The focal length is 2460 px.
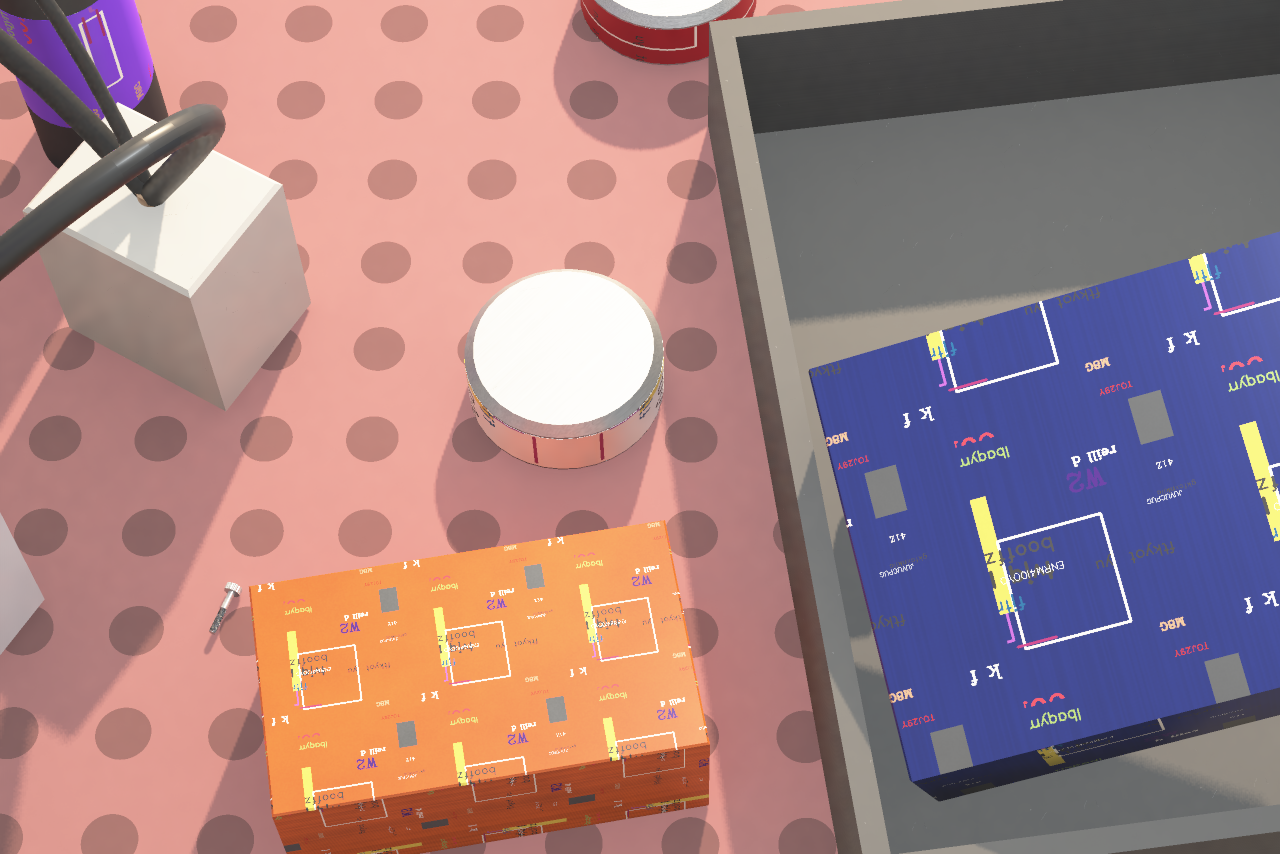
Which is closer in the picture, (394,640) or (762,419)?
(394,640)

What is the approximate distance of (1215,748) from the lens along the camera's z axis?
3.222 ft

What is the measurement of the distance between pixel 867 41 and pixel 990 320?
21.0cm

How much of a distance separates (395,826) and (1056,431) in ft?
0.957

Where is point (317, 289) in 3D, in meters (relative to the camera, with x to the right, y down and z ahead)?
(-0.145, -0.062, 1.103)

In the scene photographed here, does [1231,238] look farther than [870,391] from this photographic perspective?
Yes

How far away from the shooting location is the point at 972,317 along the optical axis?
108.7 centimetres

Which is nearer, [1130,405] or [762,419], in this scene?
[1130,405]

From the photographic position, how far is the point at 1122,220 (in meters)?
1.111

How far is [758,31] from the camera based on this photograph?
1078mm

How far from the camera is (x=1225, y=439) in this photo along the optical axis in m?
0.895

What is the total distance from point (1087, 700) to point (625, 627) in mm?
179

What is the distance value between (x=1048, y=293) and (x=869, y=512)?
0.214 metres

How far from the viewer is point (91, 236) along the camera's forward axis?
3.300 feet

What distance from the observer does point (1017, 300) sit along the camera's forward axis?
1.091 meters

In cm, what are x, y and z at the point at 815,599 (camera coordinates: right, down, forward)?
(6.7, 6.6, 93.8)

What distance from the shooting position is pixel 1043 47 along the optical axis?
111.1 centimetres
